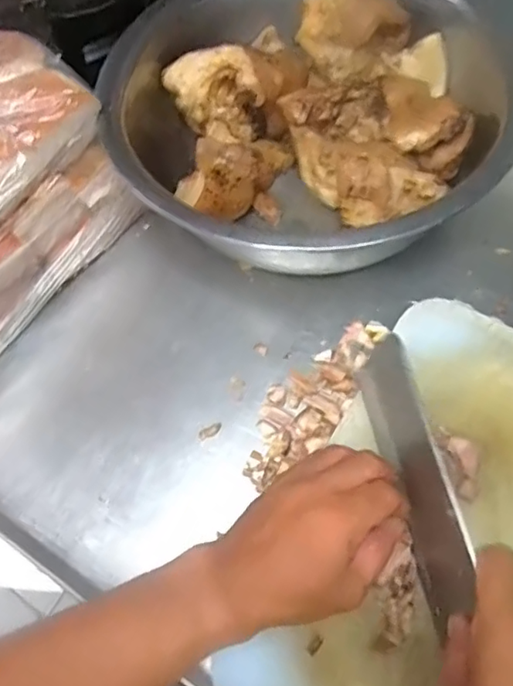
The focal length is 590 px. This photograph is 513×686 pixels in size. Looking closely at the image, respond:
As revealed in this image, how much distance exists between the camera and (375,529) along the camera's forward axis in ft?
1.215

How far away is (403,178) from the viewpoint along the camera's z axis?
1.733ft

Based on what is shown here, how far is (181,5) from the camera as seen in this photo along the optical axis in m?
0.590

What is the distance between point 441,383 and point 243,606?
23.1cm

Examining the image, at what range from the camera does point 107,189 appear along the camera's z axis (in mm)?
549

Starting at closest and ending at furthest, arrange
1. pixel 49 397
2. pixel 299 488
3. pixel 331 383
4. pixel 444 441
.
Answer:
pixel 299 488 < pixel 444 441 < pixel 331 383 < pixel 49 397

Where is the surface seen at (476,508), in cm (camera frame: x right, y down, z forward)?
(16.0, 12.0, 43.2)

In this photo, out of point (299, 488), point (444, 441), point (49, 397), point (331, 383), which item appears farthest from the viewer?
point (49, 397)

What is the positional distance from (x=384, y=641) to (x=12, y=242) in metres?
0.416

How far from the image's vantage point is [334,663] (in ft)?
1.263

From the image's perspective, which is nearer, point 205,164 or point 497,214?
point 205,164

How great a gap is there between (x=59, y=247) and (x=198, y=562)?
32.3 centimetres

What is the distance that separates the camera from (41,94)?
1.546 ft

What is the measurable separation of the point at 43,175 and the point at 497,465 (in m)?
0.427

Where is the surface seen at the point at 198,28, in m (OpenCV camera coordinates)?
(-0.061, -0.335, 0.614)

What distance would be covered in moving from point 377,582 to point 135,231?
1.280 ft

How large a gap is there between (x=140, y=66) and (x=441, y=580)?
521mm

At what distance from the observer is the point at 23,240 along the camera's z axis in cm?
50.5

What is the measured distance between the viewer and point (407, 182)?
20.85 inches

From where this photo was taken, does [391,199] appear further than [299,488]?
Yes

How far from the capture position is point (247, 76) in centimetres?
55.7

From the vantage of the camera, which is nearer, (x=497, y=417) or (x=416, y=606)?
(x=416, y=606)

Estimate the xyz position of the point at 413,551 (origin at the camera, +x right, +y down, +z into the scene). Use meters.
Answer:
(0.105, 0.139, 0.398)
